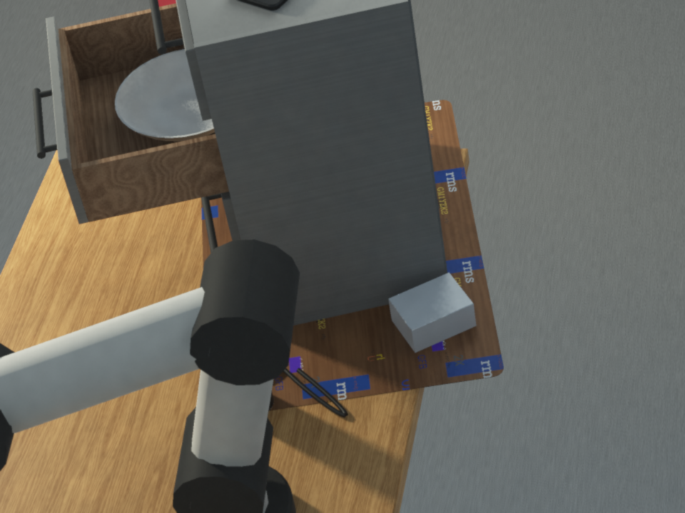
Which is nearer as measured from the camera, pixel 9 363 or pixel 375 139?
pixel 9 363

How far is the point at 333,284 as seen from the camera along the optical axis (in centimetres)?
232.6

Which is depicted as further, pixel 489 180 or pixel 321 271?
pixel 489 180

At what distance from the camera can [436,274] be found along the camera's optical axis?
7.699 ft

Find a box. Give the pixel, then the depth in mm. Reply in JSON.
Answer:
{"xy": [432, 312], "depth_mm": 2286}

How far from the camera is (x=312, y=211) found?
223.5 cm

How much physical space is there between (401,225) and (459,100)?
70.44 inches

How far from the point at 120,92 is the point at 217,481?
59.2 centimetres

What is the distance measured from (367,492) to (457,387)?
127.0cm

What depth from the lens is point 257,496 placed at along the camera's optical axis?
79.00 inches

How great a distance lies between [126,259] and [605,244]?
140.2 centimetres

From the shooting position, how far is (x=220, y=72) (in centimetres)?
206.6

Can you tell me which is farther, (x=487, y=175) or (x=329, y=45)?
(x=487, y=175)

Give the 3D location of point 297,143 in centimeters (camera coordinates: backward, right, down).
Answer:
(-215.7, -5.4, -13.8)

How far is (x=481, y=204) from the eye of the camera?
3.76 metres

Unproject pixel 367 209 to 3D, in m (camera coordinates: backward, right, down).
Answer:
(-2.248, 0.031, -0.060)

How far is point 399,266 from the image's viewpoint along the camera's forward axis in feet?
7.63

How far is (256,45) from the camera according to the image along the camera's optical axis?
2.05 meters
